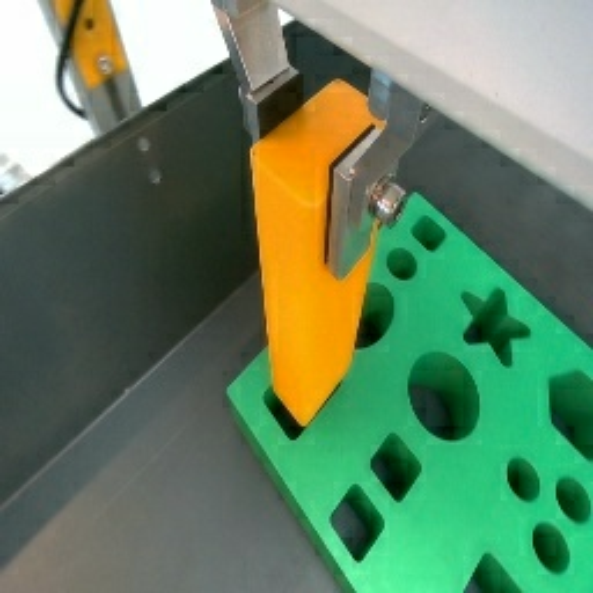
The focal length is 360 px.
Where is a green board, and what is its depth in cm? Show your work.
Position in the image: (455, 452)
Edges: (334, 566), (567, 327)
Size in the image = √((567 − 334)² + (566 − 327)²) = 334 px
Real size ≈ 23.5 cm
Distance = focal length × real size / size in the image = 360 × 23.5 / 334 = 25.3 cm
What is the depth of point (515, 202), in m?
0.332
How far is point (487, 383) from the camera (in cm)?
27.1
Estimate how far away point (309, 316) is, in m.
0.155
